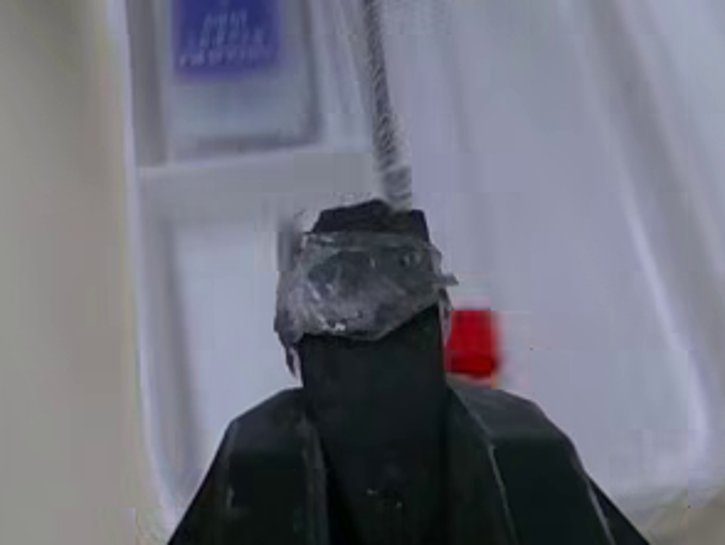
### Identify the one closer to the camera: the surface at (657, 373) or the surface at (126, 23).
the surface at (657, 373)

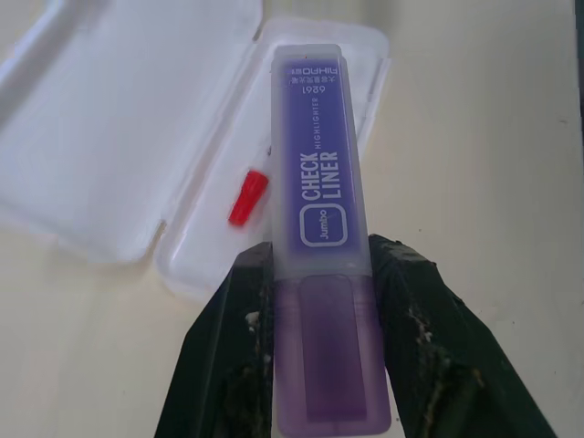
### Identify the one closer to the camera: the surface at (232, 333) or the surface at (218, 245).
the surface at (232, 333)

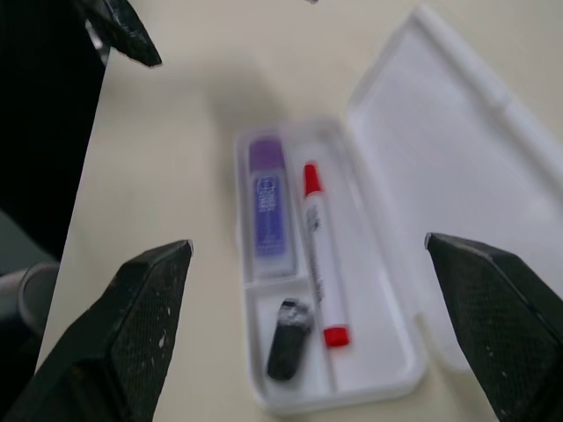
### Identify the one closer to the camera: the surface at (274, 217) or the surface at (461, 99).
the surface at (461, 99)

